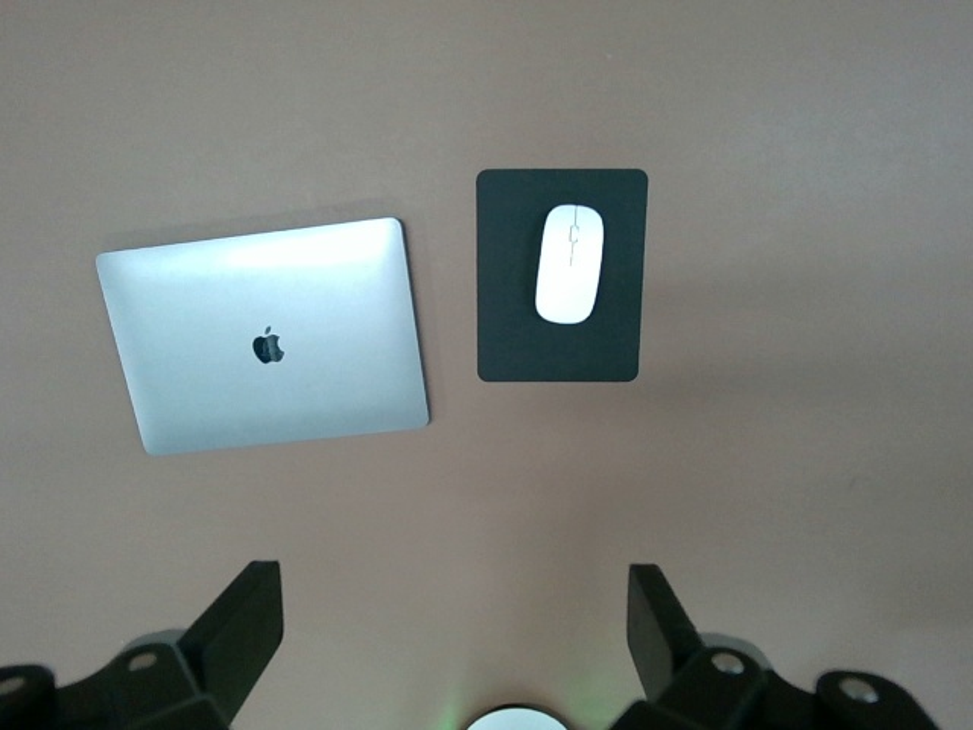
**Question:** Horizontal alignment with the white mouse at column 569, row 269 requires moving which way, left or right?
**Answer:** right

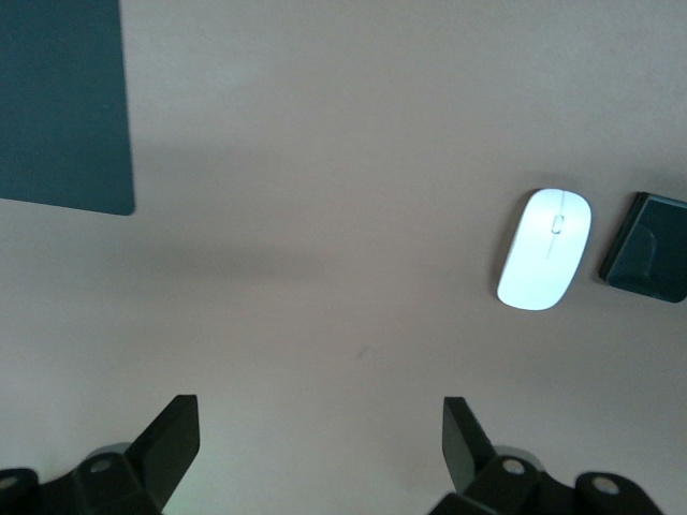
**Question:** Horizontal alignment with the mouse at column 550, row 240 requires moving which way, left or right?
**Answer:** right

